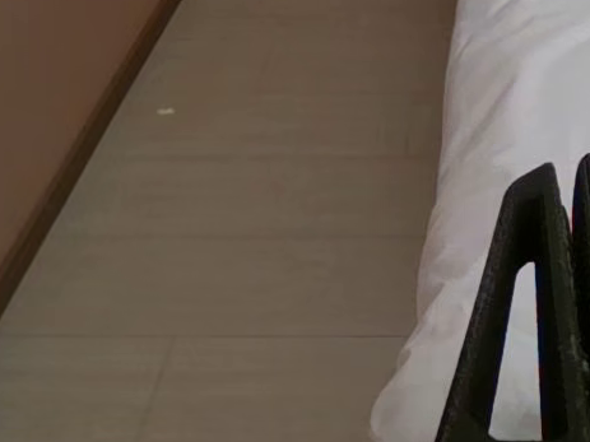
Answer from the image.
point (284, 422) camera distance - 109.2 cm.
point (284, 422) → point (27, 223) length - 56.0 cm.
depth at point (307, 356) - 116.1 cm.
point (245, 171) depth - 148.6 cm.
point (27, 223) distance from viewpoint - 140.4 cm.
